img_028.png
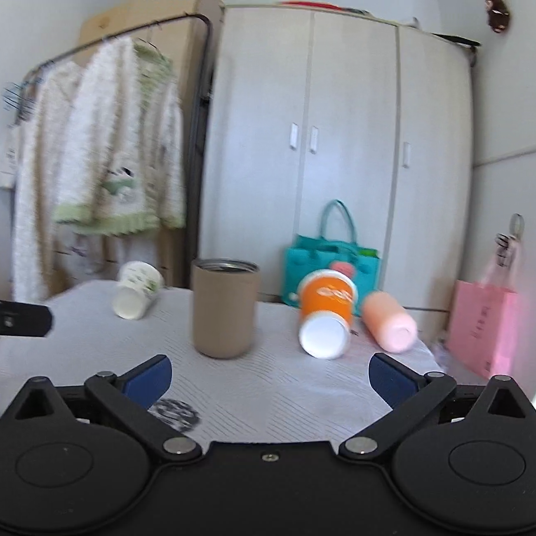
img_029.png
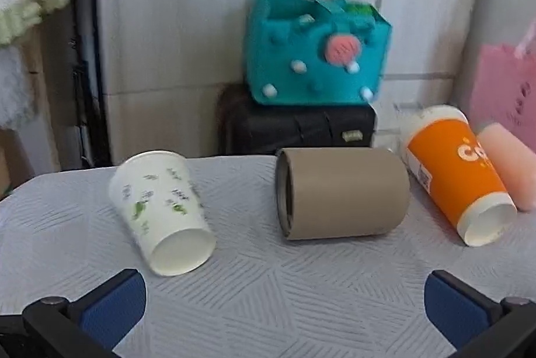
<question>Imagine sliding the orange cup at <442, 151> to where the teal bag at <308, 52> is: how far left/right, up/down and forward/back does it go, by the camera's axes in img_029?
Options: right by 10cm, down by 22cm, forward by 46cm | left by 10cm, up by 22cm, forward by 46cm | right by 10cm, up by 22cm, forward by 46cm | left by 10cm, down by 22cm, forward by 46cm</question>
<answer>left by 10cm, up by 22cm, forward by 46cm</answer>
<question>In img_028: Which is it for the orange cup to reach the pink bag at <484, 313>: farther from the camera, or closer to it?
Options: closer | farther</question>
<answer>farther</answer>
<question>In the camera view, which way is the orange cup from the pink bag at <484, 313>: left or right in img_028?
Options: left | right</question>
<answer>left</answer>
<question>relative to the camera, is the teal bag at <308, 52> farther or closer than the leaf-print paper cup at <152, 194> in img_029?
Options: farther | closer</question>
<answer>farther</answer>
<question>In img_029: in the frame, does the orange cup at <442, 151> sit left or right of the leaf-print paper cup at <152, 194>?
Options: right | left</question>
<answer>right</answer>
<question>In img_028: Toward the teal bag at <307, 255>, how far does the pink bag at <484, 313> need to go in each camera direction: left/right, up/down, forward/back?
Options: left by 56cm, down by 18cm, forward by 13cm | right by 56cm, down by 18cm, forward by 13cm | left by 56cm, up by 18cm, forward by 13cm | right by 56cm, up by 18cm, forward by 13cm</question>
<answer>left by 56cm, up by 18cm, forward by 13cm</answer>
